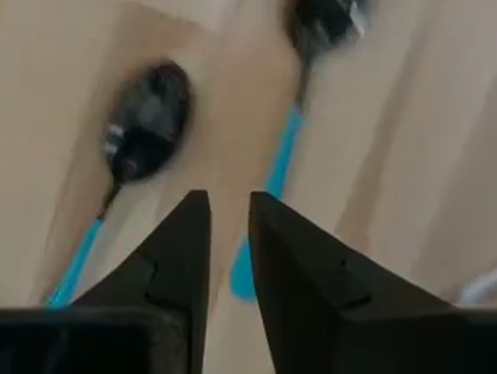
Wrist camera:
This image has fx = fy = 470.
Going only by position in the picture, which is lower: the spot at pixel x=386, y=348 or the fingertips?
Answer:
The spot at pixel x=386, y=348.
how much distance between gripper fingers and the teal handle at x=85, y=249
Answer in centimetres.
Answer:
About 12.9 centimetres.
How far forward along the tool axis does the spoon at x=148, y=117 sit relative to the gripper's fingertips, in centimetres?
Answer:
About 9.5 centimetres.
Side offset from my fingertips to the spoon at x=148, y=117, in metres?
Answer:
0.027 metres to the left.
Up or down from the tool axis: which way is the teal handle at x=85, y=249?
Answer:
Down.
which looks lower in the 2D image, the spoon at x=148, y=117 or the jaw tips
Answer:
The jaw tips.
